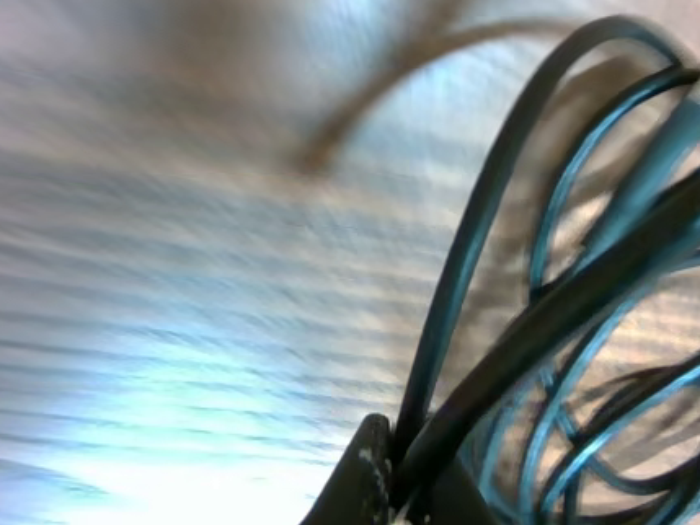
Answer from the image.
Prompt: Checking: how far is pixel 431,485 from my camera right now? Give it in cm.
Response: Approx. 6.8 centimeters.

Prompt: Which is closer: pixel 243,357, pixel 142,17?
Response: Pixel 142,17.

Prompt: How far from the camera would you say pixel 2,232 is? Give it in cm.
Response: Approx. 11.3 centimeters.

